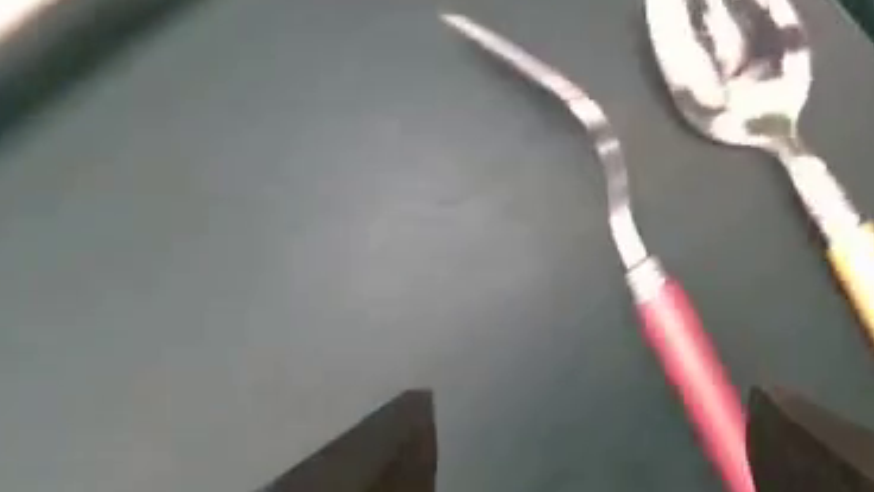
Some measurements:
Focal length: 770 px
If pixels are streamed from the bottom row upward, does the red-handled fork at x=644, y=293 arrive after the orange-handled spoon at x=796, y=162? no
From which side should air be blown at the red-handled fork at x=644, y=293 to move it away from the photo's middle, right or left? left
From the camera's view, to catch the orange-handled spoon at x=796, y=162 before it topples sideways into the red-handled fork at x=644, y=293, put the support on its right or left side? left
